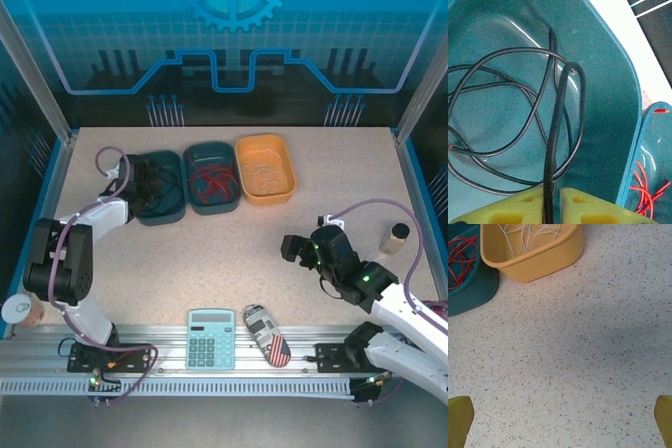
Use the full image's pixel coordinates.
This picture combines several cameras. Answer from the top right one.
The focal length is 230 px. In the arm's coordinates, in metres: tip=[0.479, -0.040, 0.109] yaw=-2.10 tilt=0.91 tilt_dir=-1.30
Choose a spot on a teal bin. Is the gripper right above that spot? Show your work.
Teal bin: pixel (611, 111)
Going straight down, the gripper lands at: (475, 179)
Error right in the image ≈ 0.116 m
Error up in the image ≈ 0.054 m
Image right, in the arm's axes = (cos(yaw), sin(yaw)) = (cos(-2.10), sin(-2.10)) = (-0.505, -0.863)
Image up, in the arm's axes = (-sin(yaw), cos(yaw)) = (0.863, -0.505)
Move = error right · image right + error up · image up = 0.116 · (-0.505, -0.863) + 0.054 · (0.863, -0.505) = (-0.012, -0.127) m
Target = tip + move = (0.479, -0.040) + (-0.012, -0.127) = (0.467, -0.167) m
Length of the move = √((-0.012)² + (-0.127)²) = 0.128 m
Lined up (within 0.02 m)? 0.128 ≥ 0.02, so no
